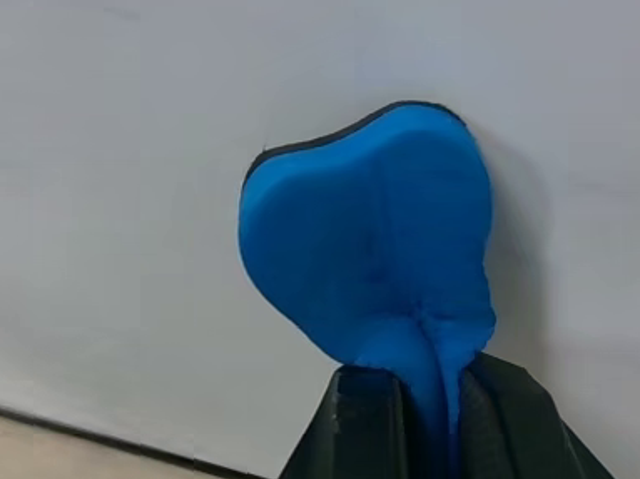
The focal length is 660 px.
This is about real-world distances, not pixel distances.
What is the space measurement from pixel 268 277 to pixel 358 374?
0.69 inches

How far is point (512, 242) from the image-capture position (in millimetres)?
104

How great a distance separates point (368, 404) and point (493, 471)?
0.017m

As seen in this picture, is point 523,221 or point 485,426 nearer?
point 485,426

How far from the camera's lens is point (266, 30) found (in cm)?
9.7

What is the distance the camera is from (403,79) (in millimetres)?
96

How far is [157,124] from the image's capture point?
4.30 inches

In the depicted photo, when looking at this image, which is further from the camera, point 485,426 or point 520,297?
point 520,297

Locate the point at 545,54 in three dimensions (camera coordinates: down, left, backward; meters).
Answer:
(-0.024, -0.030, -0.088)

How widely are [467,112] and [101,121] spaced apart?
2.34 inches

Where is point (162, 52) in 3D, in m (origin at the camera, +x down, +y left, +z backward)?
(-0.028, 0.023, -0.102)

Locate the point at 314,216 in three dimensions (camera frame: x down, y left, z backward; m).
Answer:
(-0.003, 0.001, -0.086)

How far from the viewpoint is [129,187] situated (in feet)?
0.389

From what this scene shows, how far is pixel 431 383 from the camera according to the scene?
3.42 inches

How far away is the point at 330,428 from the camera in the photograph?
0.243 feet

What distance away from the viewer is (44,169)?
122mm

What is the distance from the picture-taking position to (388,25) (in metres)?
0.092

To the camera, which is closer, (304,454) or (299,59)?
(304,454)

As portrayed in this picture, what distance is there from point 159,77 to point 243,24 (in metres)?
0.017
